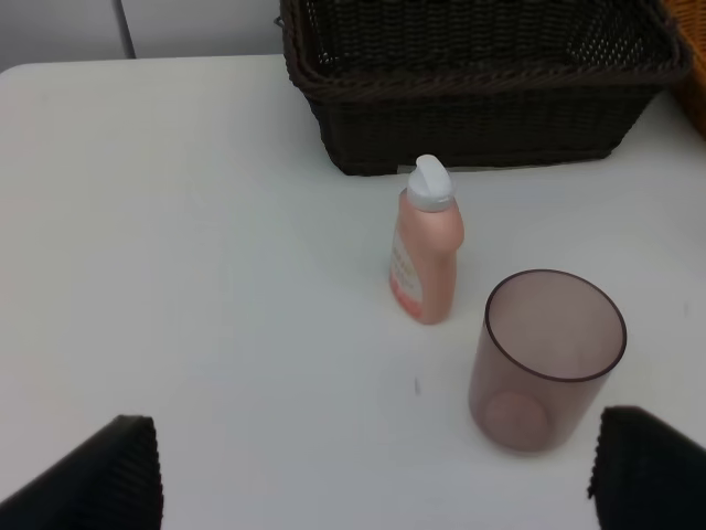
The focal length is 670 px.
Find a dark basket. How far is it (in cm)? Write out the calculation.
Location: (473, 112)
Edges: (299, 88), (662, 88)
Span in the image = 662 - 299 = 363 px
True span ≈ 25.9 cm
Distance = focal length × true span / span in the image = 670 × 25.9 / 363 = 47.8 cm
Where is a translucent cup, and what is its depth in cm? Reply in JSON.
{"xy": [546, 359], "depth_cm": 40.5}
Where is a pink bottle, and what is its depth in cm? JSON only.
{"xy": [427, 255], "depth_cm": 41.5}
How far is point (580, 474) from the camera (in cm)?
39.6
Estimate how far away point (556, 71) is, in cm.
47.6
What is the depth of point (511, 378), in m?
0.35
